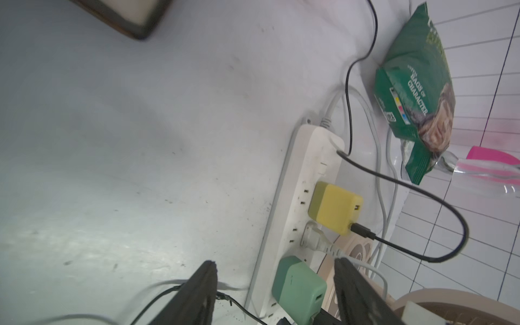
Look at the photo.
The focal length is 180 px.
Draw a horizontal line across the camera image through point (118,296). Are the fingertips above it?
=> Yes
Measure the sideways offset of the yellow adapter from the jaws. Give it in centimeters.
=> 7.4 cm to the right
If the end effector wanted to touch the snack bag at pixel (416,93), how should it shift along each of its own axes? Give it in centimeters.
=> 19.3 cm to the right, 5.7 cm up and 18.3 cm forward
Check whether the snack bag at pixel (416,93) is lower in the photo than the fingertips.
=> No
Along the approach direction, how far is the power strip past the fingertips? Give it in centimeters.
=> Around 11.7 cm
